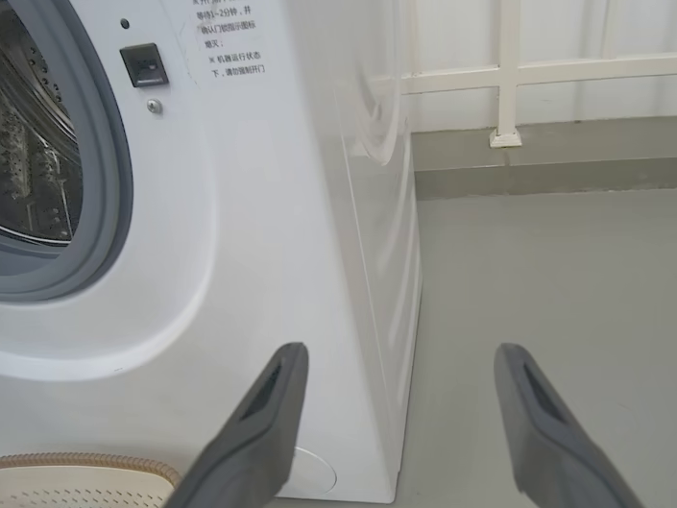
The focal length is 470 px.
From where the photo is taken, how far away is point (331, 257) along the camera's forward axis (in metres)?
0.293

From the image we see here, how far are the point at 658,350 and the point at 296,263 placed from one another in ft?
1.751

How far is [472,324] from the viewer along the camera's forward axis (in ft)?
2.229

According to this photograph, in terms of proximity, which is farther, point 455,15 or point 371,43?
point 455,15

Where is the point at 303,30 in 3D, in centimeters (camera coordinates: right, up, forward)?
(-1.6, 10.6, 23.4)

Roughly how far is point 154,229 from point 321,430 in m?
0.211

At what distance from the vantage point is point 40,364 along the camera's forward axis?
44.3 cm

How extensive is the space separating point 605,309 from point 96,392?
0.641 m

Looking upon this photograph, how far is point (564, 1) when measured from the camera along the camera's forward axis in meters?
0.890

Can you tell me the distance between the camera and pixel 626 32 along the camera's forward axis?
89.4 centimetres

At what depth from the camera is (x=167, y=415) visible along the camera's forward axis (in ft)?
1.426

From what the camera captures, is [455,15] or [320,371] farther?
[455,15]

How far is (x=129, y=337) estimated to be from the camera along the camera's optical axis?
0.404 metres

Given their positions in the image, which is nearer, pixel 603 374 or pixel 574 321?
pixel 603 374

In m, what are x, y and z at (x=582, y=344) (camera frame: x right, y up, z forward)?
(0.330, -0.122, 0.610)

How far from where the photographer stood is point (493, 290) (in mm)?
735

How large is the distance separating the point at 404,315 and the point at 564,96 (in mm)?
767
